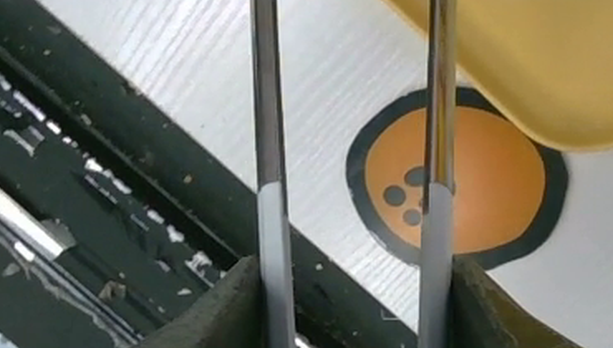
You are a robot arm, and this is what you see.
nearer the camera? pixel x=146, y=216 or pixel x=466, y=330 Pixel x=466, y=330
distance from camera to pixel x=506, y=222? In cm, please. Approx. 29.8 cm
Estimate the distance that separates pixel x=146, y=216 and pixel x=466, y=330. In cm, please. Approx. 25.6 cm
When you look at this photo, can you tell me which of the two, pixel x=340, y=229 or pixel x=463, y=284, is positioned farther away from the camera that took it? Pixel x=340, y=229
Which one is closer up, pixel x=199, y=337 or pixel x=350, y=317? Pixel x=199, y=337
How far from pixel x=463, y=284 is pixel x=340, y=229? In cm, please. Approx. 19.9 cm
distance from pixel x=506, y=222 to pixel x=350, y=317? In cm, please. Approx. 8.6 cm
